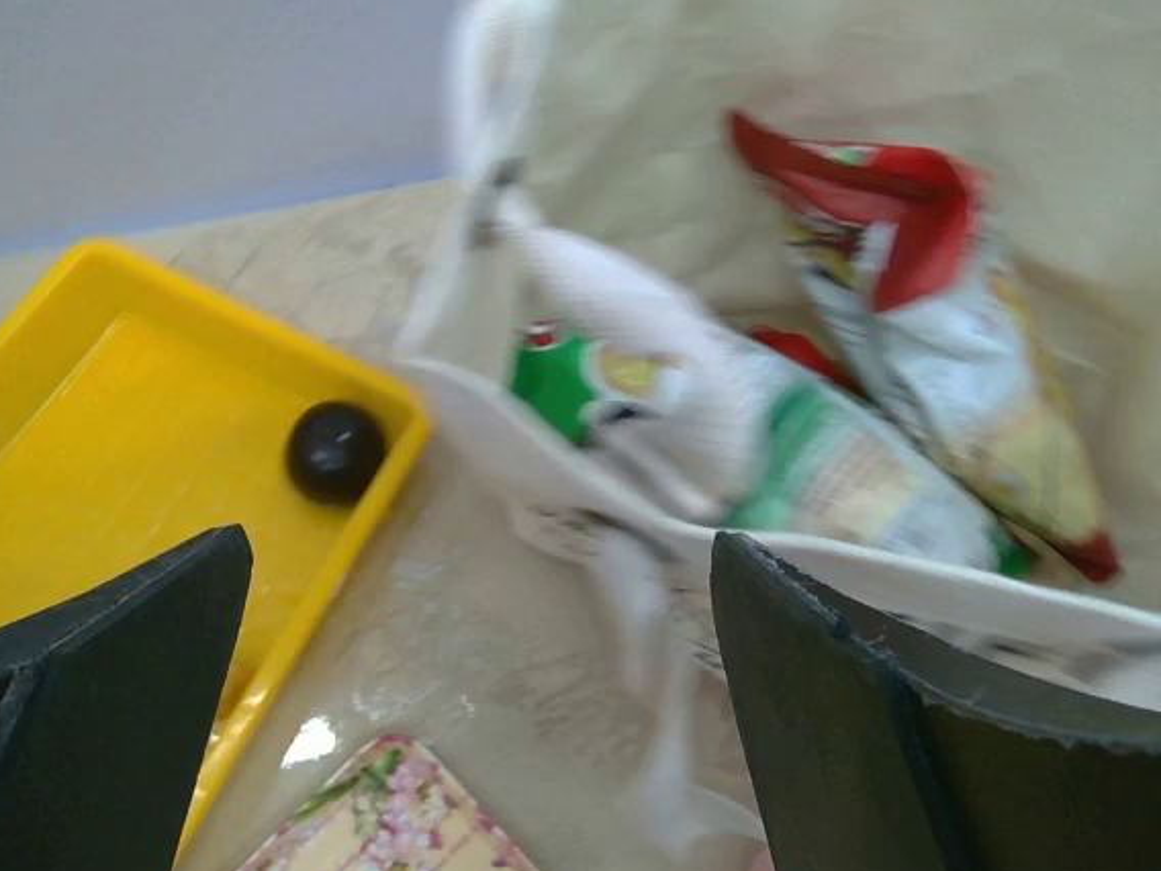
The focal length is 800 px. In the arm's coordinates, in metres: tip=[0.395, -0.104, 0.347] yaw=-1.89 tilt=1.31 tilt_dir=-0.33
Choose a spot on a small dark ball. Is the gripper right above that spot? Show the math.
Small dark ball: pixel (336, 450)
Spot straight below the gripper: (472, 727)
Offset right in the image ~ -0.080 m
Offset up in the image ~ 0.139 m
Image right, in the arm's axes = (cos(yaw), sin(yaw)) = (cos(-1.89), sin(-1.89)) = (-0.314, -0.949)
Image up, in the arm's axes = (-sin(yaw), cos(yaw)) = (0.949, -0.314)
Move = offset right * image right + offset up * image up = -0.080 * (-0.314, -0.949) + 0.139 * (0.949, -0.314) = (0.157, 0.032) m
New position = tip + move = (0.395, -0.104) + (0.157, 0.032) = (0.552, -0.072) m
Length of the move = sqrt(0.157**2 + 0.032**2) = 0.160 m
Lined up (within 0.02 m)? 0.160 >= 0.02, so no
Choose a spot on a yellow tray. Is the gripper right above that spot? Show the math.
Yellow tray: pixel (119, 424)
Spot straight below the gripper: (472, 727)
Offset right in the image ~ -0.224 m
Offset up in the image ~ 0.174 m
Image right, in the arm's axes = (cos(yaw), sin(yaw)) = (cos(-1.89), sin(-1.89)) = (-0.314, -0.949)
Image up, in the arm's axes = (-sin(yaw), cos(yaw)) = (0.949, -0.314)
Move = offset right * image right + offset up * image up = -0.224 * (-0.314, -0.949) + 0.174 * (0.949, -0.314) = (0.235, 0.158) m
New position = tip + move = (0.395, -0.104) + (0.235, 0.158) = (0.630, 0.054) m
Length of the move = sqrt(0.235**2 + 0.158**2) = 0.283 m
Lined up (within 0.02 m)? 0.283 >= 0.02, so no
